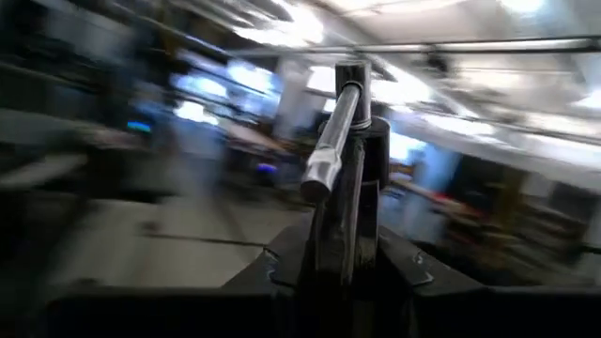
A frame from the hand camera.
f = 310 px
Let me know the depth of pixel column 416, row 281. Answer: around 0.06 m
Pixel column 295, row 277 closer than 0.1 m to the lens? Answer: yes
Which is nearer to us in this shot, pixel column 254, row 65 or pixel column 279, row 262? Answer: pixel column 279, row 262
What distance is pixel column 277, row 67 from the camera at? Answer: around 5.17 m
